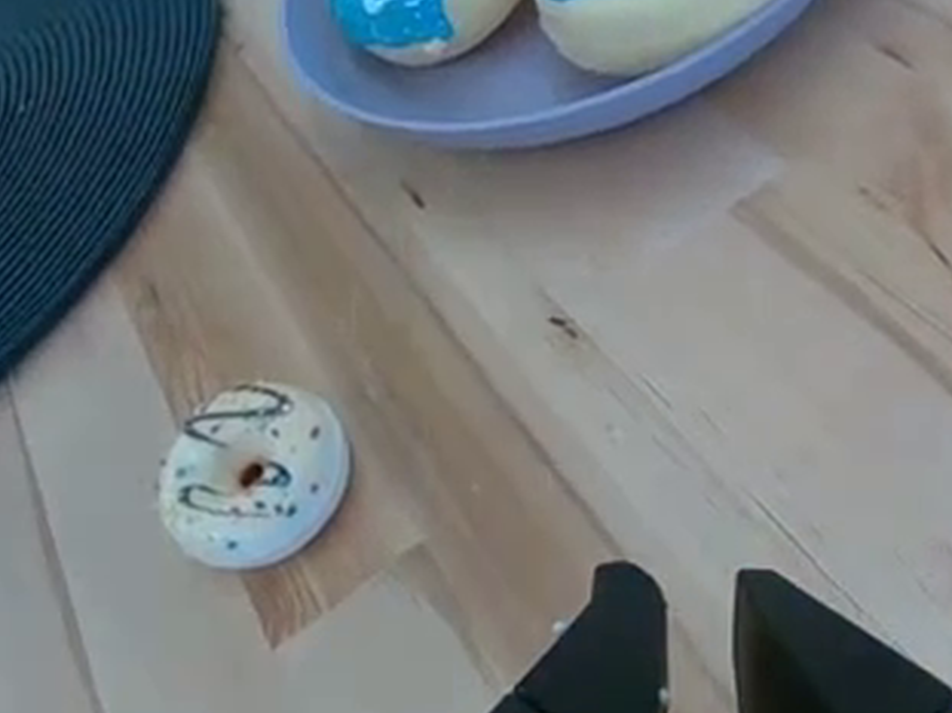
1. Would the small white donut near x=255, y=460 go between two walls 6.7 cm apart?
yes
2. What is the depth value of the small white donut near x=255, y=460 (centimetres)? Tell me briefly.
23.9 cm or so.
